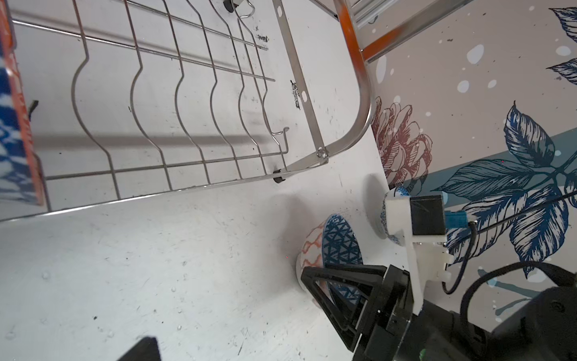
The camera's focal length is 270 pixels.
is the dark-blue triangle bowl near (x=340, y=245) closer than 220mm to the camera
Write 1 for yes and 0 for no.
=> 0
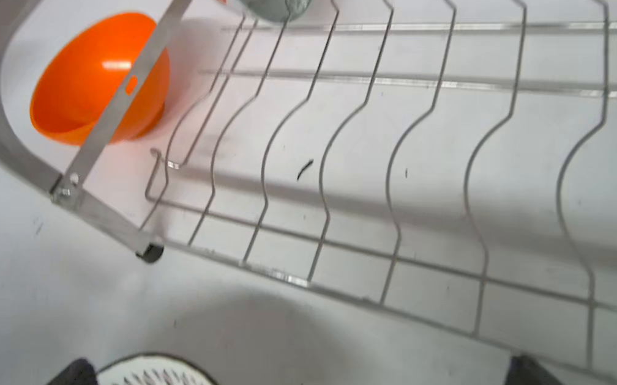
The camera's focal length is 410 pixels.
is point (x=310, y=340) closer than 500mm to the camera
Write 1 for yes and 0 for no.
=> 1
